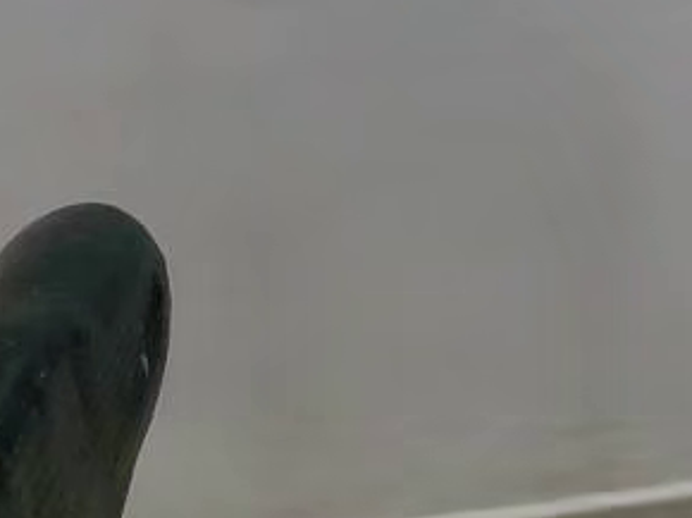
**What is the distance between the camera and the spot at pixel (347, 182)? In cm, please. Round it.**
84 centimetres.

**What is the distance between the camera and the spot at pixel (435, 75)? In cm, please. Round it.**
80 centimetres.

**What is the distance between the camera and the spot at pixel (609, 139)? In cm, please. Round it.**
83 centimetres.

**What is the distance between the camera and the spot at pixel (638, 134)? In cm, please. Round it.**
83 centimetres.

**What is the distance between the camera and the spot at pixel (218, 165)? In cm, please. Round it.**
83 centimetres.

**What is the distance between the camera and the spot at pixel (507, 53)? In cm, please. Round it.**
79 centimetres.

